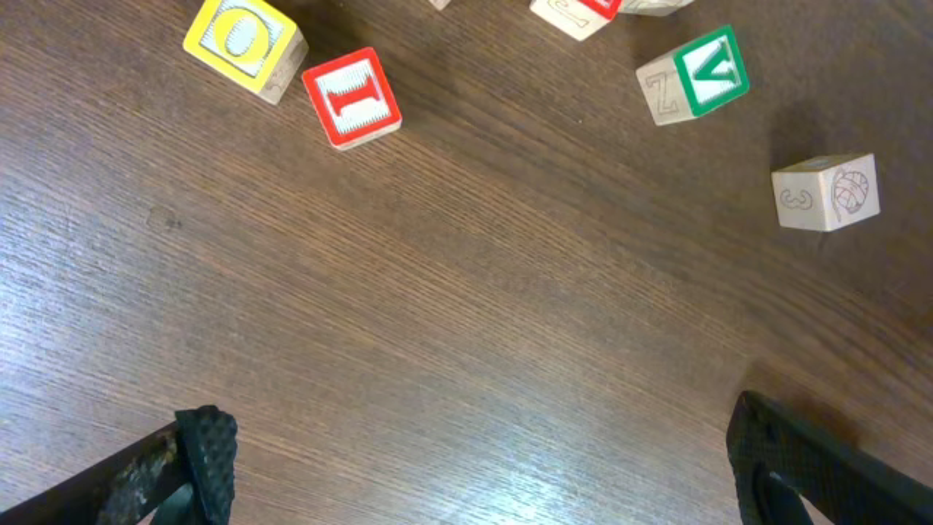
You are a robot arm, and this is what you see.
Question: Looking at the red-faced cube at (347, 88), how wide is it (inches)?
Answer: 1.1 inches

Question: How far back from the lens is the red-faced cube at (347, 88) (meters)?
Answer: 0.181 meters

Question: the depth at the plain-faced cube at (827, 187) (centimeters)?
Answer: 22.3 centimeters

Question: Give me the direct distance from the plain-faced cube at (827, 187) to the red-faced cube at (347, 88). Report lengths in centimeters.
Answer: 22.4 centimeters

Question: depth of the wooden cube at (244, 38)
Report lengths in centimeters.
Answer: 17.3 centimeters

